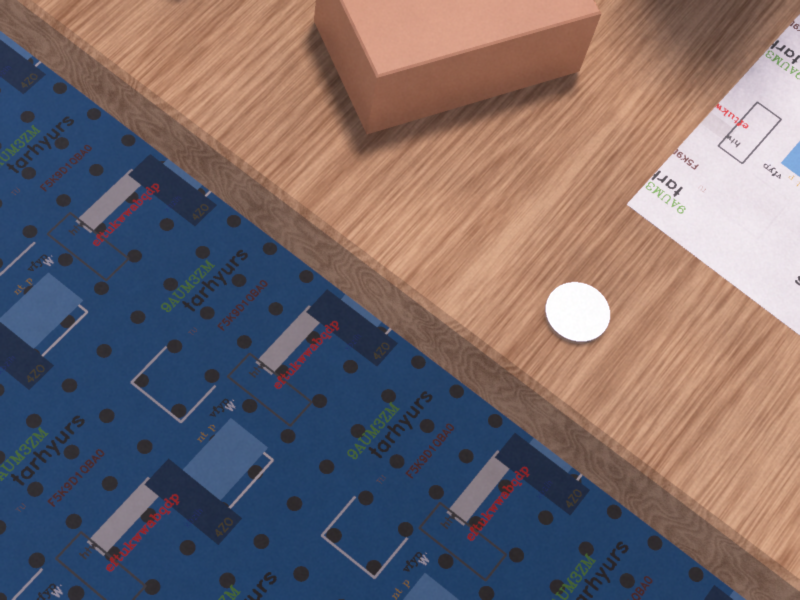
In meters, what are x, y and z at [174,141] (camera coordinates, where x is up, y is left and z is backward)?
(0.048, 0.068, -0.464)

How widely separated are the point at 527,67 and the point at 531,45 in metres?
0.012

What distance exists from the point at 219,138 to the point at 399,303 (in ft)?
0.235

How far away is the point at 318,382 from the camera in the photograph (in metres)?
1.273

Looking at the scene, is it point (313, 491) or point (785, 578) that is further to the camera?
point (313, 491)

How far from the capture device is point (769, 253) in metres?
0.453

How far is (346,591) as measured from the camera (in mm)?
1198

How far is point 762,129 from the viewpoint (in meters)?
0.472

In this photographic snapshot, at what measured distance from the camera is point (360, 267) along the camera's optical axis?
0.442 m

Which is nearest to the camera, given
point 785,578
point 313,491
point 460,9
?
point 785,578

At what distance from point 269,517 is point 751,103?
0.806 meters

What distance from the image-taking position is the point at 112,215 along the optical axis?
1.319 metres

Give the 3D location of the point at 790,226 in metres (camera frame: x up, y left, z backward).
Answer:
(0.022, -0.117, -0.458)

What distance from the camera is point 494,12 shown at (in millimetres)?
442

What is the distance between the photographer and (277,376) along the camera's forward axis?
1271 mm

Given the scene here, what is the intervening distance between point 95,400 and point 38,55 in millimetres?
788

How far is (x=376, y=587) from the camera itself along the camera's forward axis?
120.2 centimetres

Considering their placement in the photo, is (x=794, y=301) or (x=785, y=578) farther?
(x=794, y=301)

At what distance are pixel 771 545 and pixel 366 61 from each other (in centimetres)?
17.4

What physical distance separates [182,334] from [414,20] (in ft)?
2.847

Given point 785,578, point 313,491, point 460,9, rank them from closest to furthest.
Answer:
point 785,578 → point 460,9 → point 313,491

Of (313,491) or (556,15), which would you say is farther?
(313,491)

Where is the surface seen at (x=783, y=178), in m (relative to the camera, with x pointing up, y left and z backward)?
(0.037, -0.116, -0.465)
